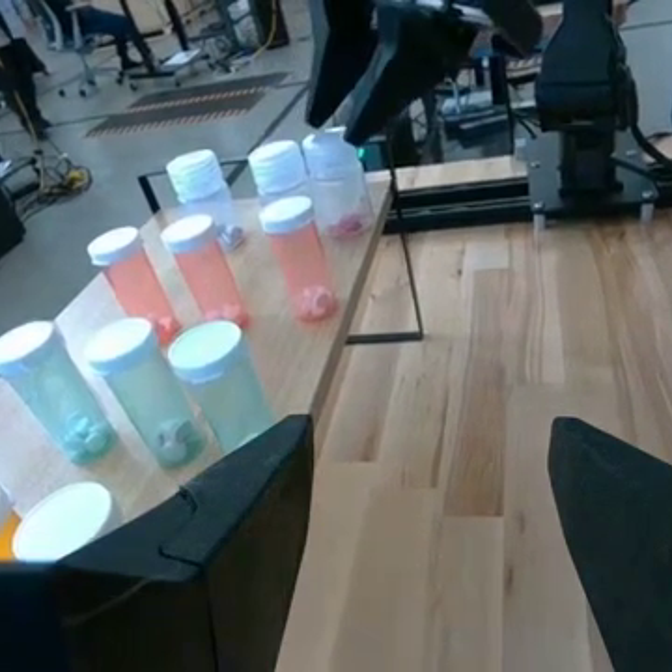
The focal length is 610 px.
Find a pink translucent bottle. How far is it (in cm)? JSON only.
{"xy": [286, 215], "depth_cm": 30.1}
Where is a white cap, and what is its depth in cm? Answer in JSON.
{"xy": [75, 514], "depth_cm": 16.3}
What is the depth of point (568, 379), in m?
0.462
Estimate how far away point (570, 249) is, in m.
0.606
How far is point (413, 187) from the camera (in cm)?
77.4
